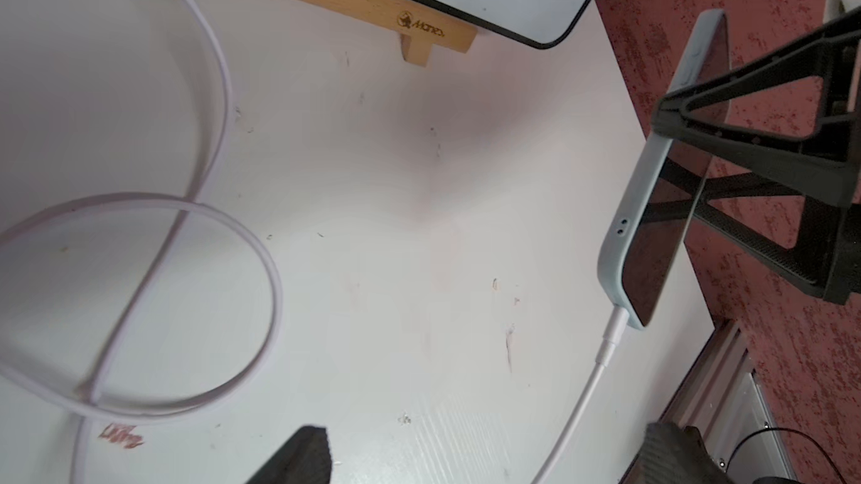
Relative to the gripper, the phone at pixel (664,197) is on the right.
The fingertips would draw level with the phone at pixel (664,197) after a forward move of 11.4 cm.
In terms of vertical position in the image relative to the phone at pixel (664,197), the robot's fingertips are further down.
